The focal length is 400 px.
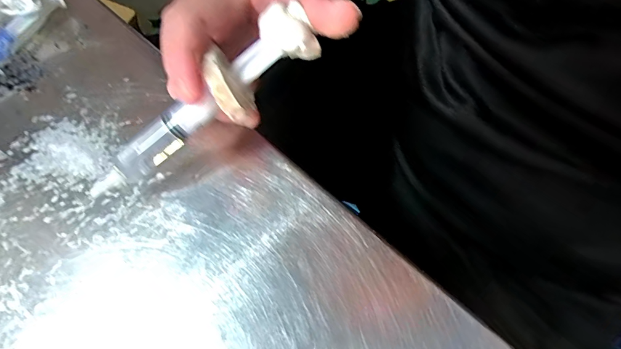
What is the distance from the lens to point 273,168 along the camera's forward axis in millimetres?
294

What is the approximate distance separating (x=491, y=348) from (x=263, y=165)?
212 mm

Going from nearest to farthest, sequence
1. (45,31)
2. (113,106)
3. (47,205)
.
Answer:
1. (47,205)
2. (113,106)
3. (45,31)

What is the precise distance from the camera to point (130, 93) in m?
0.266

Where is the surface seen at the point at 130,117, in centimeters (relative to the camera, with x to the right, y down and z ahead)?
(-11.8, -3.8, 25.8)

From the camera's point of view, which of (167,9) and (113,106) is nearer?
(167,9)

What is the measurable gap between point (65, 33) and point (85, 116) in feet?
0.271

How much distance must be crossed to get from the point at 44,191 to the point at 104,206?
0.126ft

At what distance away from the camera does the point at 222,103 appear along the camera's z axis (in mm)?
175

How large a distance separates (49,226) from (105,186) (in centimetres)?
3.7

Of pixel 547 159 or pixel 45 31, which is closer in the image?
pixel 547 159

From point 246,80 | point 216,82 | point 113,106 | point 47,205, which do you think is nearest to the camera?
point 216,82

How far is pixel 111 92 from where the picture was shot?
0.868 feet

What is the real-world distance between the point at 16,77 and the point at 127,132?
94mm

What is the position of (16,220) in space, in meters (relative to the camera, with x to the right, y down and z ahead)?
(-0.170, 0.026, 0.227)

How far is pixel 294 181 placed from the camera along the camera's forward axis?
0.306 metres

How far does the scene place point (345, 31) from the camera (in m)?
0.175

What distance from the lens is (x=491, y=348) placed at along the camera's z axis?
0.296 m

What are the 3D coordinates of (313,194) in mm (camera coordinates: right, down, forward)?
(2, 16, 315)

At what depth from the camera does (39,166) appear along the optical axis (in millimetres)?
241

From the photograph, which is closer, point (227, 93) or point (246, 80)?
point (227, 93)

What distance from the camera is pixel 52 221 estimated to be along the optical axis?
22.9cm

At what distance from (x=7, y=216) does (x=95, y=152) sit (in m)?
0.059
